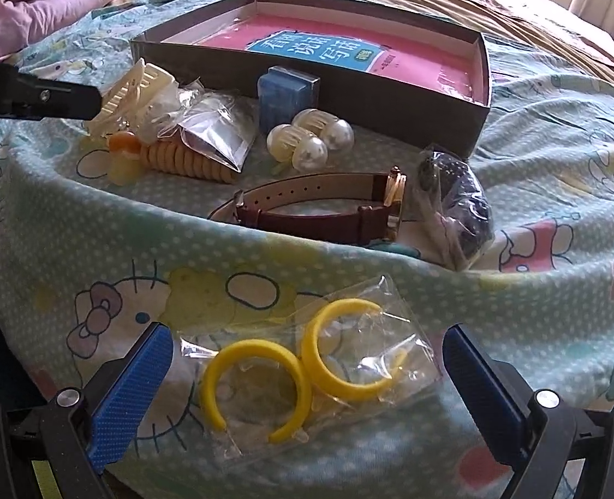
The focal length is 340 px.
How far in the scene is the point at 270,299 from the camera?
0.440 feet

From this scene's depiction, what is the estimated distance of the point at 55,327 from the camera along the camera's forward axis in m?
0.139

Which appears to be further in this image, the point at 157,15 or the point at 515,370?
the point at 157,15

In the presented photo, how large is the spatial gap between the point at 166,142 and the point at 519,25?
2.375 ft

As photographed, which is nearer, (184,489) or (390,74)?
(184,489)

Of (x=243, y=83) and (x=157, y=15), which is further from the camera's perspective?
(x=157, y=15)

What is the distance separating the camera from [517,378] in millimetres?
74

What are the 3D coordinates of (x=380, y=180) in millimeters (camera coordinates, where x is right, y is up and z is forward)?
(38, 35, 167)

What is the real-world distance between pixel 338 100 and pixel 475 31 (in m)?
0.244

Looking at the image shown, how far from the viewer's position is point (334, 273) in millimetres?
129

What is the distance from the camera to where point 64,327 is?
0.453ft

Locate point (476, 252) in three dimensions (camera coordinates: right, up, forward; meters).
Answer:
(0.070, -0.002, 0.127)

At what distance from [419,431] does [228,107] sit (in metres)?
0.188

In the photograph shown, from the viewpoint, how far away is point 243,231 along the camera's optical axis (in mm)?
129

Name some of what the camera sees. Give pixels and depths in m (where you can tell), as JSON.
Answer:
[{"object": "shallow box", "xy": [420, 108], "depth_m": 0.183}, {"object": "bagged yellow bangles", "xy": [305, 381]}]

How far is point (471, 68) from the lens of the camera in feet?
0.945

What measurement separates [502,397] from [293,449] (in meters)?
0.068

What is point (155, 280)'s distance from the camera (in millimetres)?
138
